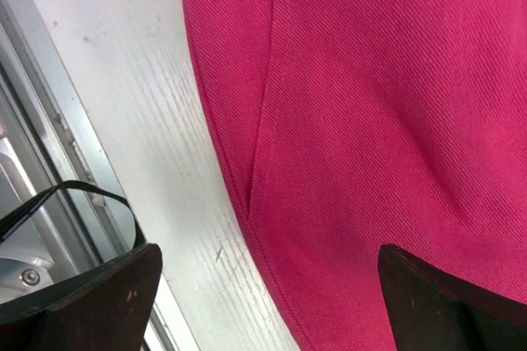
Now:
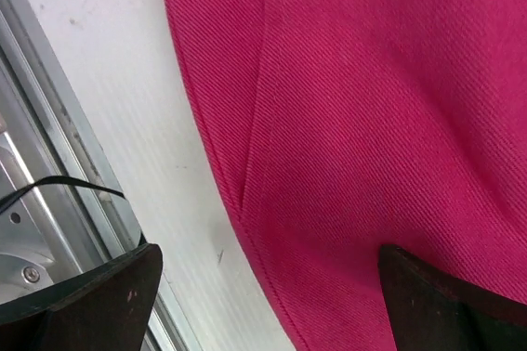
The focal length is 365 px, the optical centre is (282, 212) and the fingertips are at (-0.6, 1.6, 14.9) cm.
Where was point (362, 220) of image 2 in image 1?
[348, 219]
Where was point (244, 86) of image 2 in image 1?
[252, 106]
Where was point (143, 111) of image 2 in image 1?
[151, 124]
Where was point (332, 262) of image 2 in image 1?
[322, 253]
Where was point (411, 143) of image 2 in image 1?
[388, 156]
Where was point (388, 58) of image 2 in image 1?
[371, 91]
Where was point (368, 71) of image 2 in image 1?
[354, 99]
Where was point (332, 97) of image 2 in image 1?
[324, 119]
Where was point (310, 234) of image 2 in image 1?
[303, 232]
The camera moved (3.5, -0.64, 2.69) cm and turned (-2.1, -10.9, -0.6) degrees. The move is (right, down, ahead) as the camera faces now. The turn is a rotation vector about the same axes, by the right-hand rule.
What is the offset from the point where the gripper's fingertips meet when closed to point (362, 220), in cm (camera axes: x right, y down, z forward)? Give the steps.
Match in image 1: (348, 219)
Lens distortion: small
Corrected for the turn = (348, 219) rotated by (2.1, 10.9, 0.6) degrees = (423, 207)
Shift in x = 423 - 362 = 61 px
Pixels from centre = 423 - 282 = 141 px
Depth = (focal length * move right - pixels from centre * move ahead) / shift = (365 * 3.5 - 141 * 2.69) / 61 = (1277.5 - 379.29) / 61 = 898.21 / 61 = 14.7 cm
Right of the camera = (x - centre x) * depth / focal length = (362 - 282) * 14.7 / 365 = 3.2 cm
Down from the camera = (y - centre y) * depth / focal length = (220 - 212) * 14.7 / 365 = 0.3 cm
Offset = (right, down, depth) - fingertips = (3.2, 0.3, 14.7) - (-0.6, 1.6, 14.9) = (3.8, -1.3, -0.2) cm
Between the fingers? maybe
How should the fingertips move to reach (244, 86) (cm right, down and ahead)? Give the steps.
Match in image 1: (252, 106)
Lens distortion: small
Corrected for the turn = (252, 106) rotated by (2.1, 10.9, 0.6) degrees = (323, 91)
Shift in x = 323 - 244 = 79 px
Pixels from centre = 323 - 282 = 41 px
Depth = (focal length * move right - pixels from centre * move ahead) / shift = (365 * 3.5 - 41 * 2.69) / 79 = (1277.5 - 110.29) / 79 = 1167.21 / 79 = 14.8 cm
Right of the camera = (x - centre x) * depth / focal length = (244 - 282) * 14.8 / 365 = -1.5 cm
Down from the camera = (y - centre y) * depth / focal length = (86 - 212) * 14.8 / 365 = -5.1 cm
Offset = (right, down, depth) - fingertips = (-1.5, -5.1, 14.8) - (-0.6, 1.6, 14.9) = (-0.9, -6.7, -0.1) cm
Between the fingers? no
